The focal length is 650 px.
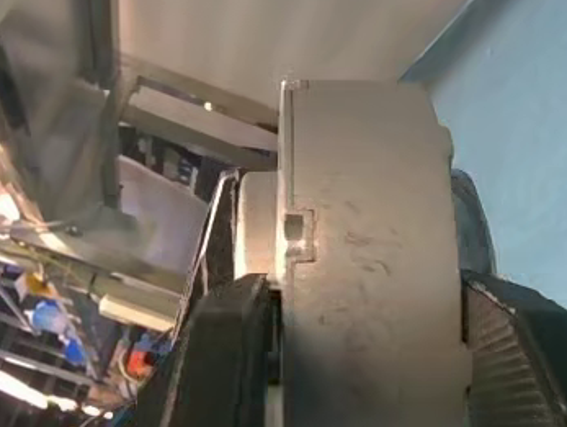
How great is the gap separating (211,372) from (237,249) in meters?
0.034

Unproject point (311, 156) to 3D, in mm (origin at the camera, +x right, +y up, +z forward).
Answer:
(4, 9, 97)

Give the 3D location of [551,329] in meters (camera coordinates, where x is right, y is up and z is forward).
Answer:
(0.031, -0.013, 0.073)

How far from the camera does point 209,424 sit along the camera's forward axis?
0.211 feet

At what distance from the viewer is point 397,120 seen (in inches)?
3.95

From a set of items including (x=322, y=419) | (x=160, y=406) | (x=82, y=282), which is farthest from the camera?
(x=82, y=282)

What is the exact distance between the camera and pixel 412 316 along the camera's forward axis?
8.8 centimetres

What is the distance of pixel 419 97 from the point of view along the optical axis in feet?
0.338

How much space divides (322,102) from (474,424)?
5.2cm

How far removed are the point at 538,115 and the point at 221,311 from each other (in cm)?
47.9

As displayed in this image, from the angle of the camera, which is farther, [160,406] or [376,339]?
[376,339]

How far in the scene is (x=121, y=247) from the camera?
97.5 centimetres

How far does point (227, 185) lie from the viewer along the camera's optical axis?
0.124 meters

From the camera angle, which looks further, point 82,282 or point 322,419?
point 82,282

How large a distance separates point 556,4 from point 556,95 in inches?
4.25

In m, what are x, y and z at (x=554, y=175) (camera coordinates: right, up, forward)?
(0.185, 0.026, 0.440)

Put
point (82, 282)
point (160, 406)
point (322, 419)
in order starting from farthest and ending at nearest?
point (82, 282)
point (322, 419)
point (160, 406)

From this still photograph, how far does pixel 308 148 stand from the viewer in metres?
0.098

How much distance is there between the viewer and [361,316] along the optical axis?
0.291ft

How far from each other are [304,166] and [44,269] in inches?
37.37

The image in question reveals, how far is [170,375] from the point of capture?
0.230 ft

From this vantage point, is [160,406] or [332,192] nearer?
[160,406]
